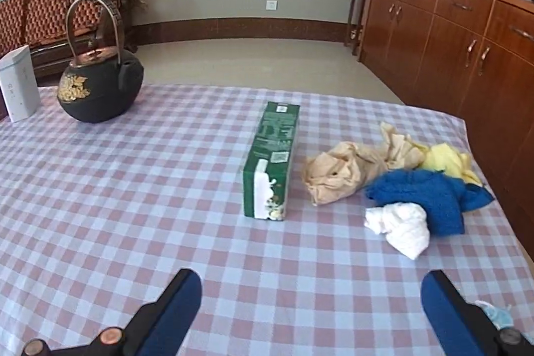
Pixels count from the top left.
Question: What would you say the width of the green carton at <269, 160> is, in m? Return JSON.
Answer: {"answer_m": 0.038}

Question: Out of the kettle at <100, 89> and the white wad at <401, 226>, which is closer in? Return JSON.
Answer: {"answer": "white wad"}

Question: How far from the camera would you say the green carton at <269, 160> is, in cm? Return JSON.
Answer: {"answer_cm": 25.8}

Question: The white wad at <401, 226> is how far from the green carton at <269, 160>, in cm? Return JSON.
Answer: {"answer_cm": 12.4}

